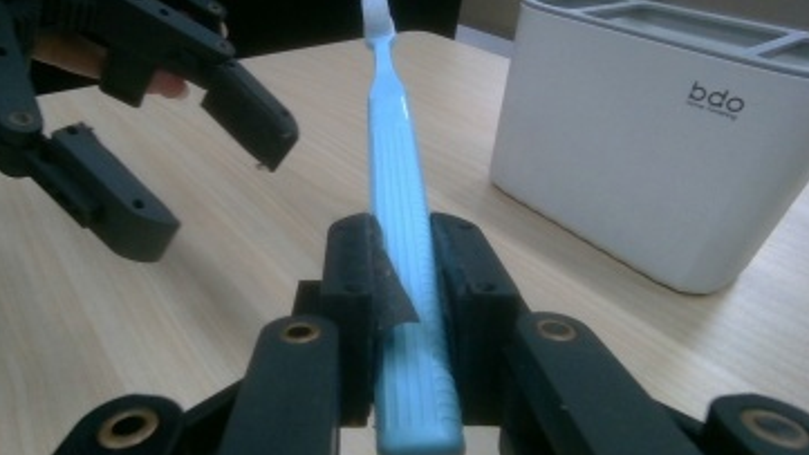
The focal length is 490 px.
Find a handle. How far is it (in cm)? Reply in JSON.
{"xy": [391, 142], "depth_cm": 10.8}
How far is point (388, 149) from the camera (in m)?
0.105
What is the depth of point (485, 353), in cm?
7.2
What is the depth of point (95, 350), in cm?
19.7
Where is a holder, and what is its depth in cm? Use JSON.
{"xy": [653, 142], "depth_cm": 22.0}
